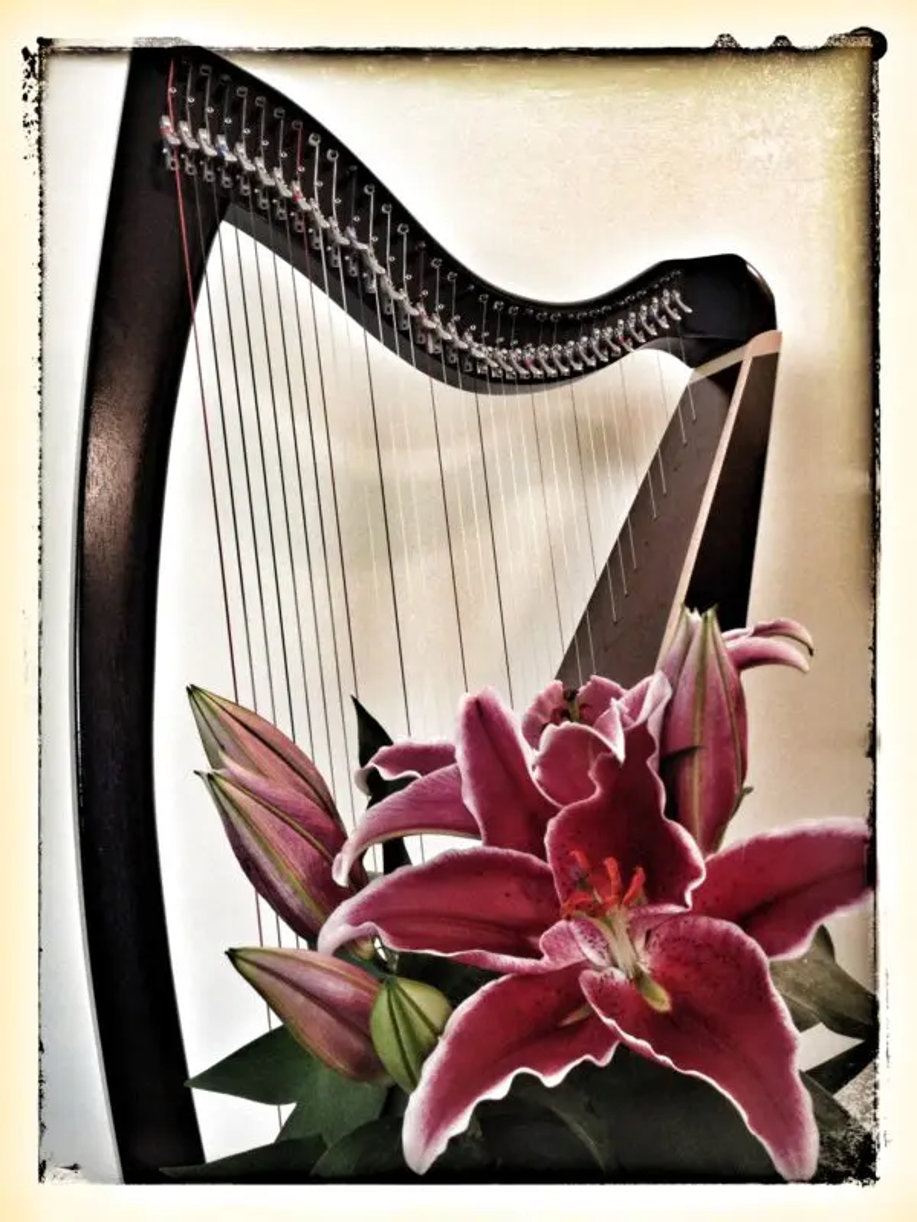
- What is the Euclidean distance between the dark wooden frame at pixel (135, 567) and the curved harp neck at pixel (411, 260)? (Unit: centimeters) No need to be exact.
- approx. 29 centimetres
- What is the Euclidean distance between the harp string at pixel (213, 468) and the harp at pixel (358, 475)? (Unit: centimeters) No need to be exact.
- approx. 11 centimetres
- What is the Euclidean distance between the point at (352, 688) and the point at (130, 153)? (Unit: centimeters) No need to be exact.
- approx. 41 centimetres
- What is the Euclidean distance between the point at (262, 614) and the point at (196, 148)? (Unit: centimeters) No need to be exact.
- approx. 33 centimetres
